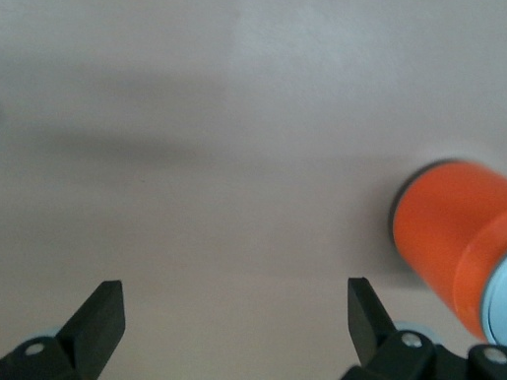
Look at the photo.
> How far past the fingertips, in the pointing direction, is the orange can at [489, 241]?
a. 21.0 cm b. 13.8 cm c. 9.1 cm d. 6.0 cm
a.
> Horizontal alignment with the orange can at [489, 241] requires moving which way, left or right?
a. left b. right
b.
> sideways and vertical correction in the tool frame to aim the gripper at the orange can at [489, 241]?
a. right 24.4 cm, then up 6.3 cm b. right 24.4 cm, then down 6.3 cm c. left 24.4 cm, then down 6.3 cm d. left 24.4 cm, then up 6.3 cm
b.
